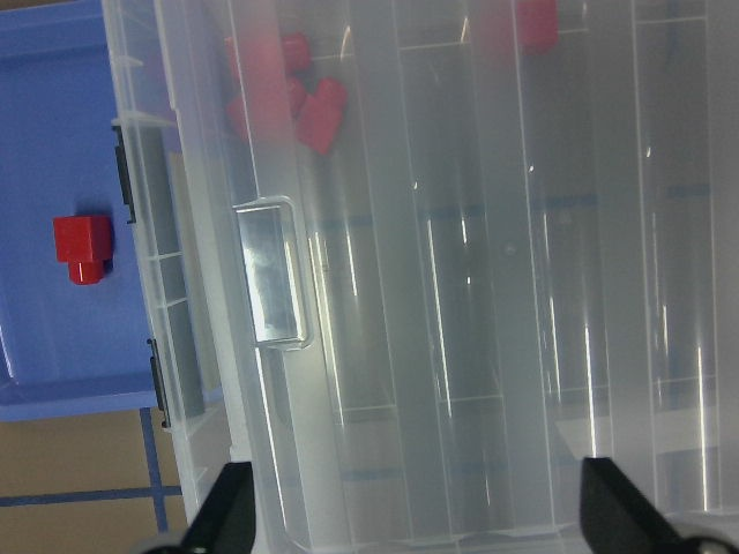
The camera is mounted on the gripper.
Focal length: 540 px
What's the length of the vector from the red block at column 83, row 245 to the blue tray at column 46, row 139 (centimetres)? A rough figure will do. -> 10 centimetres
What's the length of the vector from the spot at pixel column 29, row 360 to the spot at pixel column 8, row 344 (centimetres)? A rough figure will do. -> 2 centimetres
What's the length of the vector from the spot at pixel column 106, row 319 to the spot at pixel column 152, row 304 (centimetres)? A rough figure will do. -> 21 centimetres
What's the length of the vector from the spot at pixel column 141, row 450 to the spot at pixel column 105, row 484 (centimetres)? A rough figure will do. -> 5 centimetres
